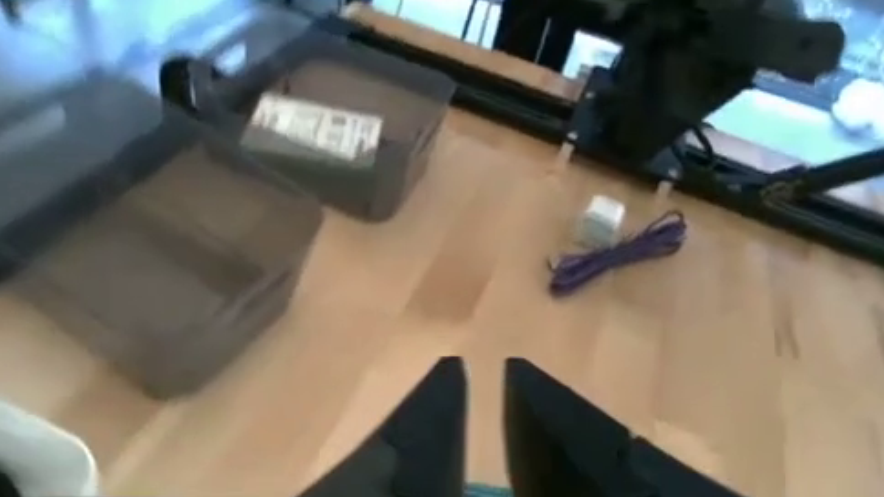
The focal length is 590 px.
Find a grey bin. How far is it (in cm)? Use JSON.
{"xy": [143, 232], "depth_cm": 42.5}
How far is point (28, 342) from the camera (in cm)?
34.9
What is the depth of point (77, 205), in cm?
41.8
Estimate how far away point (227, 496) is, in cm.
30.8
